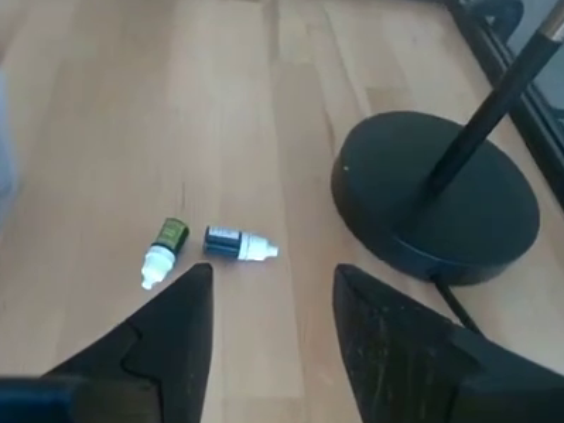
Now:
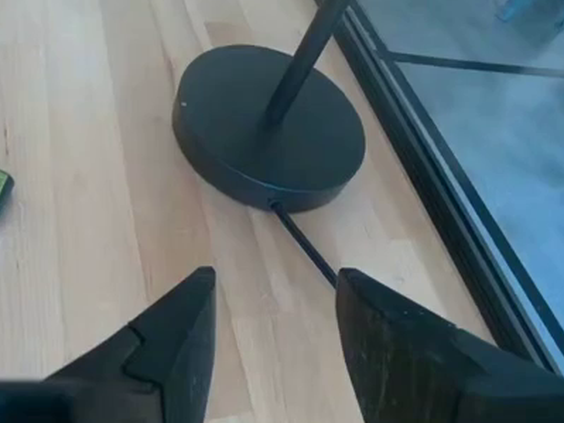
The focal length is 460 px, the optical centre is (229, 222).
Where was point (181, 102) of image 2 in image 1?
[343, 166]
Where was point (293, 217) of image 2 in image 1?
[453, 290]
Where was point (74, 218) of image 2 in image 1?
[237, 270]
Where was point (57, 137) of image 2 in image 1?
[226, 193]
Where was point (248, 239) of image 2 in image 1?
hidden
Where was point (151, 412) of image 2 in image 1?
on the gripper
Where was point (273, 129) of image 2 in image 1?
[436, 197]
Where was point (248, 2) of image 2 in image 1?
[409, 67]
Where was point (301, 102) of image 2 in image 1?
[467, 171]
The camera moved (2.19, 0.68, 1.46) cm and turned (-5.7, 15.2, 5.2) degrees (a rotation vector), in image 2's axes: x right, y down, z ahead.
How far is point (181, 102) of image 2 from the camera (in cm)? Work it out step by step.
In image 1: (343, 166)
Lens distortion: small
Without the rotation = (343, 166) rotated by (5.7, -15.2, -5.2) degrees = (212, 116)
Parallax in x = 212 - 181 = 31 px
Pixels from centre = 212 - 229 = -17 px
Depth = (focal length * move right - pixels from centre * move ahead) / parallax = (460 * 2.19 - (-17) * 1.46) / 31 = (1007.4 - (-24.82)) / 31 = 1032.22 / 31 = 33.3 cm
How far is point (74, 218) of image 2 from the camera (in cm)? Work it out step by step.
In image 1: (237, 270)
Lens distortion: small
Without the rotation = (237, 270) rotated by (5.7, -15.2, -5.2) degrees = (115, 229)
Parallax in x = 115 - 74 = 41 px
Pixels from centre = 115 - 229 = -114 px
Depth = (focal length * move right - pixels from centre * move ahead) / parallax = (460 * 2.19 - (-114) * 1.46) / 41 = (1007.4 - (-166.44)) / 41 = 1173.84 / 41 = 28.6 cm
